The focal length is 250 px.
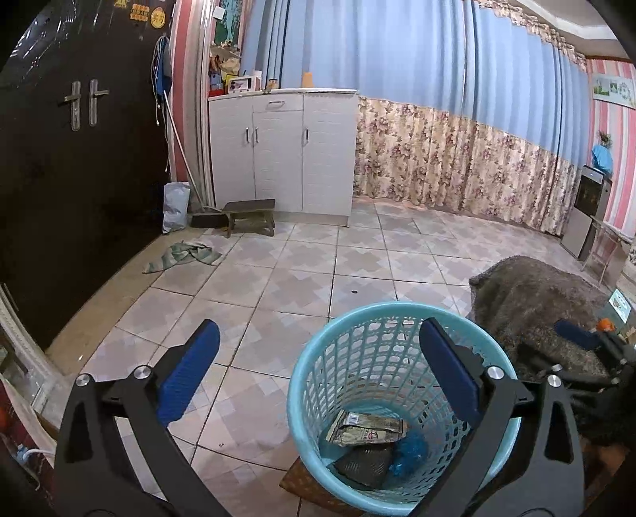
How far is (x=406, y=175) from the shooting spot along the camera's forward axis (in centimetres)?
206.6

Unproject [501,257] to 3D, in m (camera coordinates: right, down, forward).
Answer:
(1.384, 0.027, 1.475)

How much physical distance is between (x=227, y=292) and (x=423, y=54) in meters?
2.338

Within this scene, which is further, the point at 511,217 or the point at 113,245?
the point at 511,217

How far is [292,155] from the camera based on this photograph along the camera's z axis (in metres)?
1.497

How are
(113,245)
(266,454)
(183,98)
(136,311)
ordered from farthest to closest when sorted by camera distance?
(183,98)
(113,245)
(136,311)
(266,454)

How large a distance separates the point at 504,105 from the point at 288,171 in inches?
84.78

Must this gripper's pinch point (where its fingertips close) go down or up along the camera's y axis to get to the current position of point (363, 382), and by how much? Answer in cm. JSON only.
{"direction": "down", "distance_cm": 17.2}

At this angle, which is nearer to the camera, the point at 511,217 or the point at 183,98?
the point at 183,98

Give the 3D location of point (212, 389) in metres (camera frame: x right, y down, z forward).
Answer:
(-0.332, 0.432, 0.644)

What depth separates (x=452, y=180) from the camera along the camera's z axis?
1996 mm

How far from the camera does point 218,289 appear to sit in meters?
1.081

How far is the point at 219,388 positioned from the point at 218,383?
0.058ft

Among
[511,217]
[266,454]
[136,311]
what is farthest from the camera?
[511,217]

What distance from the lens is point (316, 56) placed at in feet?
4.975

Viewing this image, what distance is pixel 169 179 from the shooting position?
1.509 metres

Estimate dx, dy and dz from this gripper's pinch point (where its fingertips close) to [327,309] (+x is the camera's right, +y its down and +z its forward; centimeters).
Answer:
(4.2, 19.9, 88.1)

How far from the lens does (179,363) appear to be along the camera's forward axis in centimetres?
7.2

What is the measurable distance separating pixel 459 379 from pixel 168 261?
1.479 m

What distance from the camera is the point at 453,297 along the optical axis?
109.2 centimetres

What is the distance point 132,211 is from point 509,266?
1.811 m

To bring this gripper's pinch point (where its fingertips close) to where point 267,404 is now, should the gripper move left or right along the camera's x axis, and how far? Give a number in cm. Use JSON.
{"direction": "left", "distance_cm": 15.0}

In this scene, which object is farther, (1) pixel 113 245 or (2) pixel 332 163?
(2) pixel 332 163

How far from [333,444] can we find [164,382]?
1.191 feet

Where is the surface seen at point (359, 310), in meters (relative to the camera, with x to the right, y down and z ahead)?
(0.050, 0.067, 0.282)

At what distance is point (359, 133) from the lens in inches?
76.61

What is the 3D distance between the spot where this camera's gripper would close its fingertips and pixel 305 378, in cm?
11.8
